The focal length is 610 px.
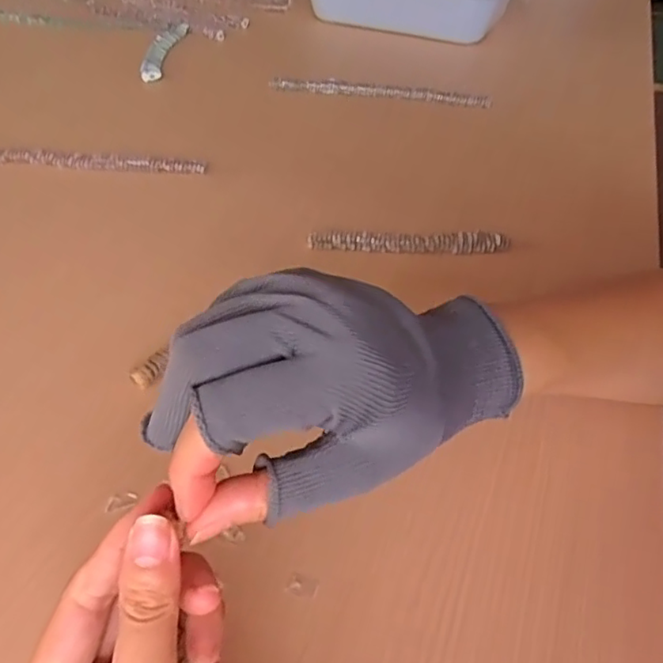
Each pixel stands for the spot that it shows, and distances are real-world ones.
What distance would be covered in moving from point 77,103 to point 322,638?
76.7cm

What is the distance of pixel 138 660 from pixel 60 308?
0.30m

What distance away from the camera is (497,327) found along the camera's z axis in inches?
10.53

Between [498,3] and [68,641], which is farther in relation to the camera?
[498,3]

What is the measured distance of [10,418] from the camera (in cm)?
36.2

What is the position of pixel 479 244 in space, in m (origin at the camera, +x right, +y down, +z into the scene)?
(0.117, -0.069, 0.481)

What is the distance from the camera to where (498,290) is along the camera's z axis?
49.8cm

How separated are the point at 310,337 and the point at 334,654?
0.15 m

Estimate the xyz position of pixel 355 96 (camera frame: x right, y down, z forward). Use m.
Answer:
(0.028, -0.273, 0.697)

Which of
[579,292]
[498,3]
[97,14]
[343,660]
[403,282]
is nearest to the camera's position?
[343,660]

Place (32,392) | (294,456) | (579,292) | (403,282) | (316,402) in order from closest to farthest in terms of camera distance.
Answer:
(316,402)
(294,456)
(579,292)
(32,392)
(403,282)

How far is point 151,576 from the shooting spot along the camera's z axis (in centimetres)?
19.4

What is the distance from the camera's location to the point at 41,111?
79.9cm

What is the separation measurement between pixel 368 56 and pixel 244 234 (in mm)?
569

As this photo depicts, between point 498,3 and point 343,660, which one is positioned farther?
point 498,3

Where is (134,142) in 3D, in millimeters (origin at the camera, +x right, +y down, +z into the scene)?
(-266, -256, 817)

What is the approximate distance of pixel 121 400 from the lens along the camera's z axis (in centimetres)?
36.0

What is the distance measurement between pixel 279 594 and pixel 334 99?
0.57m

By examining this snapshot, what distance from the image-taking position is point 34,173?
537 mm

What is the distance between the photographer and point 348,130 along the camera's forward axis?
725 mm

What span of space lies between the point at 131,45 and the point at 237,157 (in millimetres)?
211

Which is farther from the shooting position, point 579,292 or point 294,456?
point 579,292

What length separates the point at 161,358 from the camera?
1.235ft
